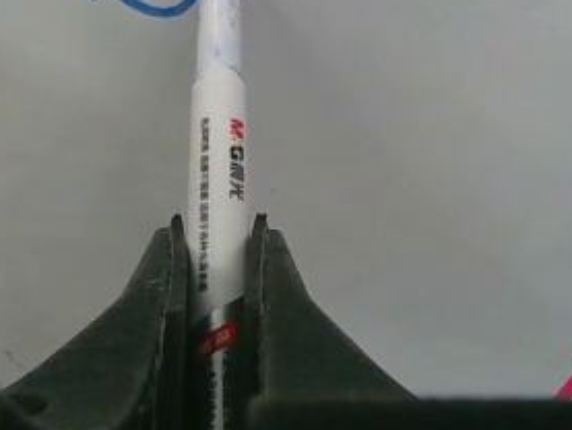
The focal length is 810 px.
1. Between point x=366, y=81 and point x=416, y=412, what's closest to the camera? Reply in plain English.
The closer one is point x=416, y=412.
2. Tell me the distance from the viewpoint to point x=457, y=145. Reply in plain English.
8 inches, roughly.
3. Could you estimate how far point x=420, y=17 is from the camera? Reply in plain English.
I'd estimate 7 inches.
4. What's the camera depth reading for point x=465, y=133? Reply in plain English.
I'd estimate 7 inches.
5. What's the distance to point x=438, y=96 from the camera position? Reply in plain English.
Point x=438, y=96 sits about 7 inches away.
